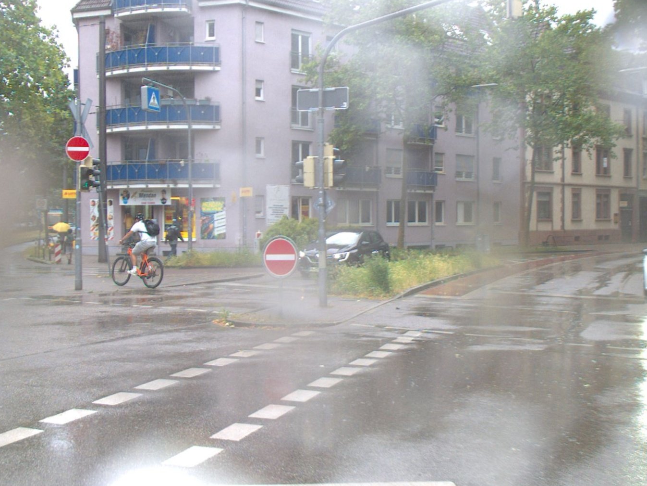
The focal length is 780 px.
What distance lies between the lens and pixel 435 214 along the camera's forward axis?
47737 mm

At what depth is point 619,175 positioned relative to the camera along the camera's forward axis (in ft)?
204

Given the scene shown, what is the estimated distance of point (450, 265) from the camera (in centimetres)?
2417

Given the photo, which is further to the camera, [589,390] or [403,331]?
[403,331]

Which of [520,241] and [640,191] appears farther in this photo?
[640,191]

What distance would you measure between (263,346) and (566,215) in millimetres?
48605

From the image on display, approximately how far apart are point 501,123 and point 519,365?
45054mm

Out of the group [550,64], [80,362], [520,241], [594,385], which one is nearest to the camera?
[594,385]

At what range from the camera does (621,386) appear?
7877 mm

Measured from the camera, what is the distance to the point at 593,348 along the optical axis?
33.8 feet

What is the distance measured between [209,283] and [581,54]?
117ft

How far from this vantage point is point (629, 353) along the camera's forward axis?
1008 centimetres

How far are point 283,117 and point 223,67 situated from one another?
12.9ft

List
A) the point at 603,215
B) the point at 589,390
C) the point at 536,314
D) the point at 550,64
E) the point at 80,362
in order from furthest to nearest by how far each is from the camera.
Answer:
the point at 603,215, the point at 550,64, the point at 536,314, the point at 80,362, the point at 589,390

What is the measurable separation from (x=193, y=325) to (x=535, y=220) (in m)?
45.3

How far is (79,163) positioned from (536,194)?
135 ft

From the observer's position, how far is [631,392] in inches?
298

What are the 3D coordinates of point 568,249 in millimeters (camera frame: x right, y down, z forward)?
(15886, 418, 50160)

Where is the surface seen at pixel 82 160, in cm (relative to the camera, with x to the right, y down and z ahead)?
(-602, -195, 1943)

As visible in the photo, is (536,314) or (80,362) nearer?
(80,362)

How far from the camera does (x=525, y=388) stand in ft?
25.7

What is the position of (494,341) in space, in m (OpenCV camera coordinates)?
(2.39, 1.31, 10.85)

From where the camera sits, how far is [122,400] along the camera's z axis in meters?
7.11
